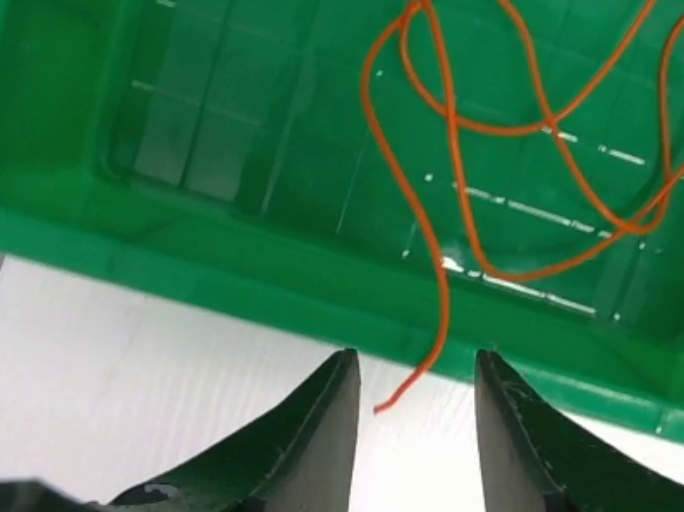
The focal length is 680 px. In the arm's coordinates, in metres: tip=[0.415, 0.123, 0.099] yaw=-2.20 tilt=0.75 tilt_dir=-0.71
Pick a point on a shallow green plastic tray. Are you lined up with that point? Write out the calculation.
Shallow green plastic tray: at (148, 122)
Where the gripper would land if lowered straight down: (408, 342)
Offset right in the image ≈ -0.082 m
Offset up in the image ≈ 0.062 m
Image right, in the arm's axes = (cos(yaw), sin(yaw)) = (cos(-2.20), sin(-2.20)) = (-0.589, -0.808)
Image up, in the arm's axes = (-sin(yaw), cos(yaw)) = (0.808, -0.589)
Move = offset right × image right + offset up × image up = -0.082 × (-0.589, -0.808) + 0.062 × (0.808, -0.589) = (0.098, 0.030) m
Target = tip + move = (0.415, 0.123) + (0.098, 0.030) = (0.513, 0.153) m
Distance to move = √(0.098² + 0.030²) = 0.102 m
Lined up (within 0.02 m)? 0.102 ≥ 0.02, so no
